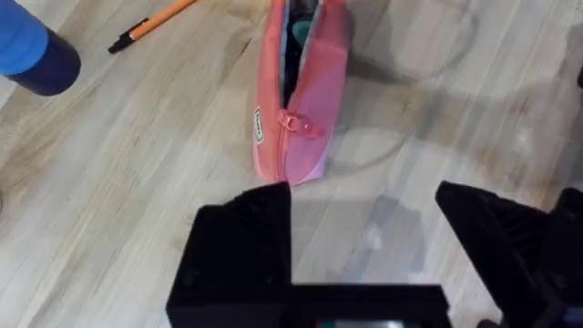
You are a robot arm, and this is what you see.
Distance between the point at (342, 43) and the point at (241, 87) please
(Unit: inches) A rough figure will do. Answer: 5 inches
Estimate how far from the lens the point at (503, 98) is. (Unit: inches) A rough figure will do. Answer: 16 inches
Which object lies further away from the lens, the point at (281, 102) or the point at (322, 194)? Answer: The point at (322, 194)
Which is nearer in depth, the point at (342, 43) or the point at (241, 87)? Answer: The point at (342, 43)
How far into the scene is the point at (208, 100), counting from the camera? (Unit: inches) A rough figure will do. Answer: 16 inches
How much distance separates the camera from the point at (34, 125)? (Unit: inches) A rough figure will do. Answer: 16 inches
